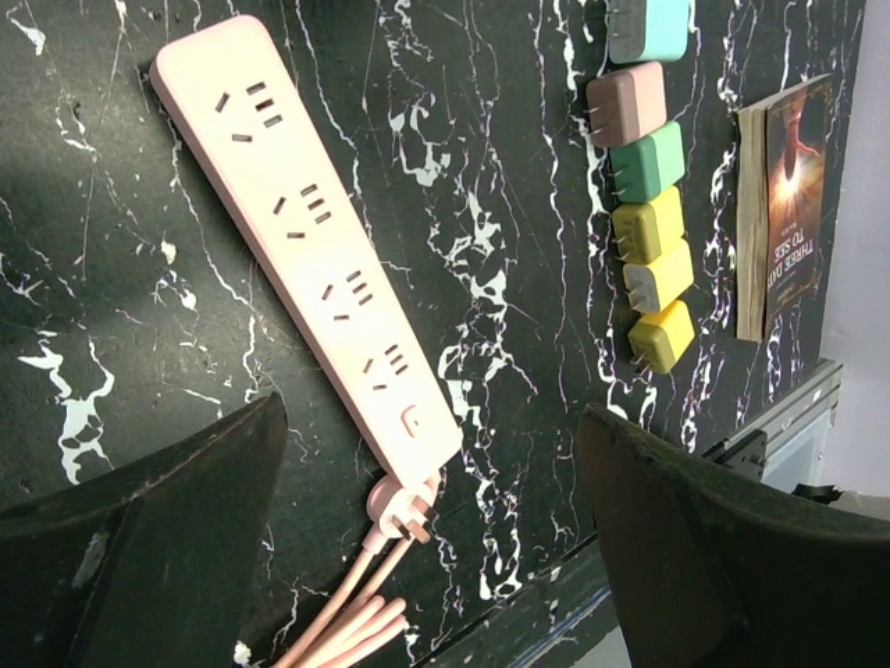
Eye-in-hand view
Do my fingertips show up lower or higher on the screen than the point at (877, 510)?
higher
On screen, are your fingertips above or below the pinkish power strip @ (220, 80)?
below
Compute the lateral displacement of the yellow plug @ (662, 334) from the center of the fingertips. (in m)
right: 0.168 m
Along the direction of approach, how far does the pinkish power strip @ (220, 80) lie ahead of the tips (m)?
approximately 0.115 m
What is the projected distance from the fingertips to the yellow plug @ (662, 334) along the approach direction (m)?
approximately 0.179 m
